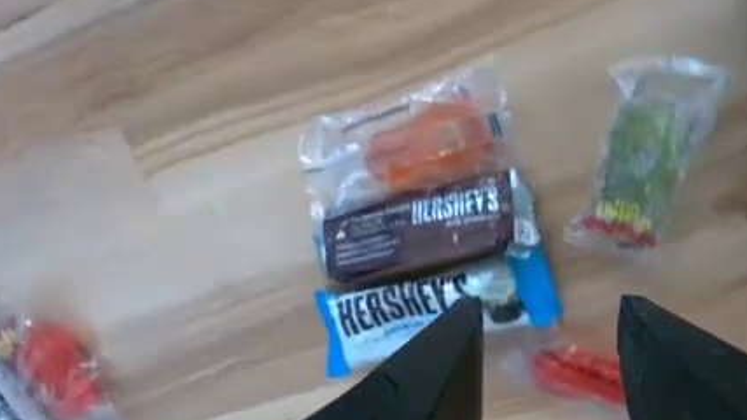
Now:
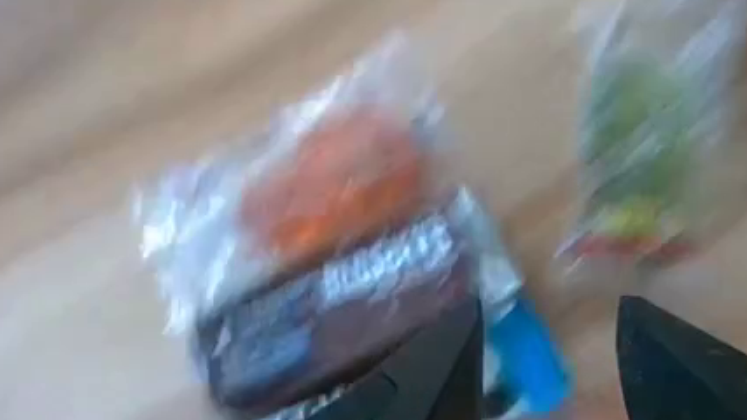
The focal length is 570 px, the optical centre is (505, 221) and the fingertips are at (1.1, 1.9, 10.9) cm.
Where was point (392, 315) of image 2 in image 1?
[452, 243]
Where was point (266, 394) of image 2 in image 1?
[361, 277]
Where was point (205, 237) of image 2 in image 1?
[340, 166]
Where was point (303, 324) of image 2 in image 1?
[395, 237]
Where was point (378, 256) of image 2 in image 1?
[449, 203]
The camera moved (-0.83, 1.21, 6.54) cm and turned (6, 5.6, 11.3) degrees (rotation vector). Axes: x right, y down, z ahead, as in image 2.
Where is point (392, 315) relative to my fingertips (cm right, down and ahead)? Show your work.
Same point in image 1: (452, 243)
Lens distortion: small
Corrected for the turn = (452, 243) rotated by (-6, -5.6, -11.3) degrees = (406, 319)
Shift in x = 406 - 392 = 14 px
Pixels from centre = 406 - 505 = -99 px
Depth = (focal length * move right - pixels from centre * move ahead) / shift = (570 * (-0.83) - (-99) * 6.54) / 14 = (-473.1 - (-647.46)) / 14 = 174.36 / 14 = 12.5 cm
Right of the camera = (x - centre x) * depth / focal length = (392 - 505) * 12.5 / 570 = -2.5 cm
Down from the camera = (y - centre y) * depth / focal length = (315 - 221) * 12.5 / 570 = 2.1 cm
From the fingertips = (right, down, depth) - fingertips = (-2.5, 2.1, 12.5) - (1.1, 1.9, 10.9) = (-3.6, 0.2, 1.6) cm
Between the fingers? maybe
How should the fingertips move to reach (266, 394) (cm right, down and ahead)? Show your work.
Same point in image 1: (361, 277)
Lens distortion: small
Corrected for the turn = (361, 277) rotated by (-6, -5.6, -11.3) degrees = (318, 375)
Shift in x = 318 - 266 = 52 px
Pixels from centre = 318 - 505 = -187 px
Depth = (focal length * move right - pixels from centre * move ahead) / shift = (570 * (-0.83) - (-187) * 6.54) / 52 = (-473.1 - (-1222.98)) / 52 = 749.88 / 52 = 14.4 cm
Right of the camera = (x - centre x) * depth / focal length = (266 - 505) * 14.4 / 570 = -6.0 cm
Down from the camera = (y - centre y) * depth / focal length = (394 - 221) * 14.4 / 570 = 4.4 cm
From the fingertips = (right, down, depth) - fingertips = (-6.0, 4.4, 14.4) - (1.1, 1.9, 10.9) = (-7.1, 2.5, 3.5) cm
Between the fingers? no
